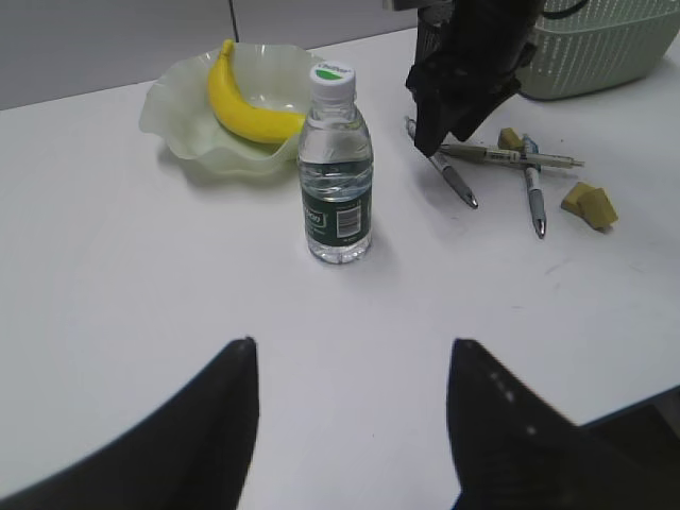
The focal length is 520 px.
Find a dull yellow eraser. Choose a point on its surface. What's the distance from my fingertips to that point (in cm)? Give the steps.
Where the fingertips would meet: pixel (352, 390), depth ~ 12.0 cm
Dull yellow eraser: pixel (598, 211), depth ~ 45.8 cm
Forward = object depth - fingertip depth = 45.8 - 12.0 = 33.8 cm
Right of the fingertips ~ 22.2 cm
Down from the fingertips ~ -5.6 cm
Total distance = sqrt(forward**2 + right**2 + down**2) = sqrt(33.8**2 + 22.2**2 + (-5.6)**2) = 40.8 cm
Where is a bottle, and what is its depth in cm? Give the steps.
Location: (334, 149)
Opposite edges: (298, 162), (372, 162)
Apparent size = 372 - 298 = 74 px
Real size ~ 5.5 cm
Depth = focal length * real size / apparent size = 520 * 5.5 / 74 = 38.6 cm
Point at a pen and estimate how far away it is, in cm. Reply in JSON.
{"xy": [452, 177], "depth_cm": 51.1}
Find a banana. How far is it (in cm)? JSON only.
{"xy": [258, 124], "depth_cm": 53.8}
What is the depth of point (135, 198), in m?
0.519
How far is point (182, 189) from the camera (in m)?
0.525
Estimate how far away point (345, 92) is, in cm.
34.8
